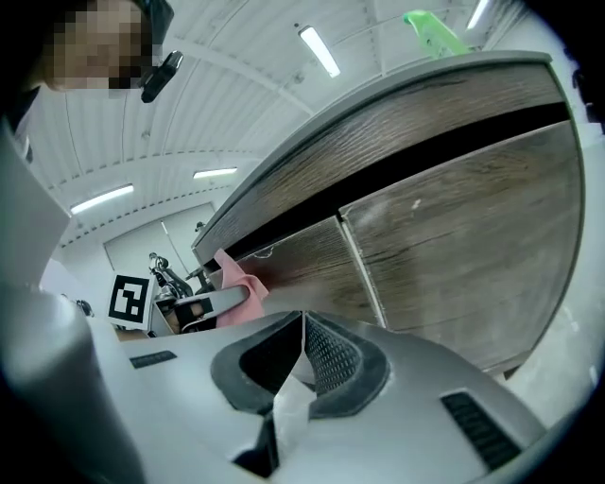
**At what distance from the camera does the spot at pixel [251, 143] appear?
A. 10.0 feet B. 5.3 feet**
A

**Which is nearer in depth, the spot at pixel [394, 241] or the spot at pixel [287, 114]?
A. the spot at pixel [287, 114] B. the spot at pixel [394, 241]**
B

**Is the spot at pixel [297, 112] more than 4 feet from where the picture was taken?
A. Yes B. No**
A

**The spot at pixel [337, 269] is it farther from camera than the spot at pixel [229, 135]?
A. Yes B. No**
B

